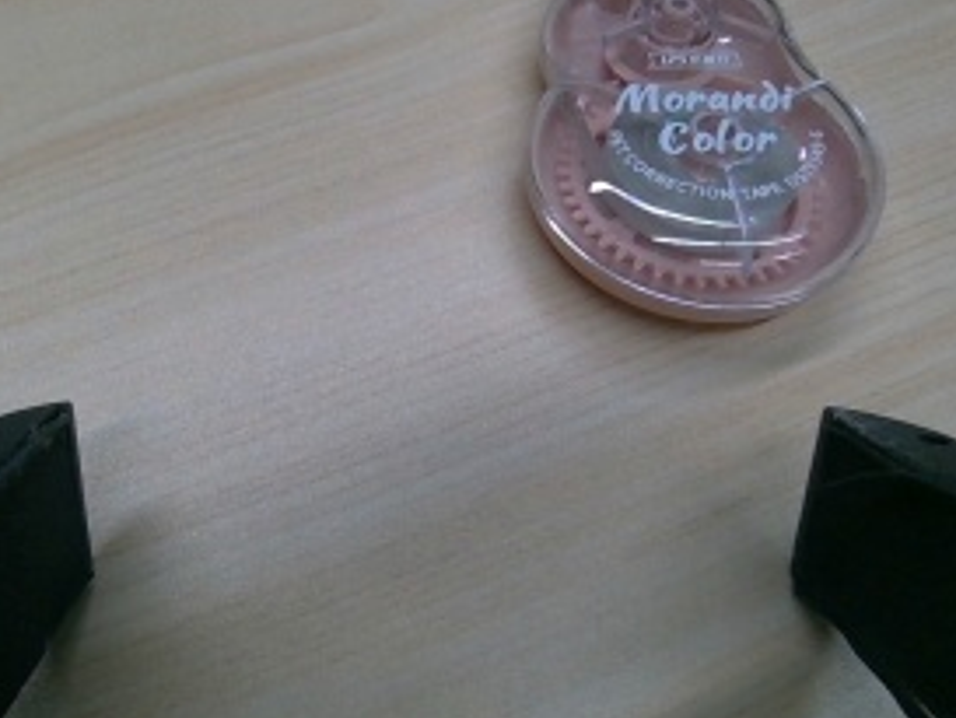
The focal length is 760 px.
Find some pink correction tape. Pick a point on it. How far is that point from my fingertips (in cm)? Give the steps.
Where the fingertips would meet: pixel (439, 450), depth: about 11.4 cm
Pink correction tape: pixel (705, 190), depth: about 10.8 cm
Forward = object depth - fingertip depth = 10.8 - 11.4 = -0.6 cm
Right of the fingertips: about 3.8 cm
Down from the fingertips: about -3.7 cm
Straight-line distance = sqrt(forward^2 + right^2 + down^2) = sqrt((-0.6)^2 + 3.8^2 + (-3.7)^2) = 5.3 cm
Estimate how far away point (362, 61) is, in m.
0.141
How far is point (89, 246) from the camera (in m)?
0.123
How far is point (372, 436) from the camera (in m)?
0.108
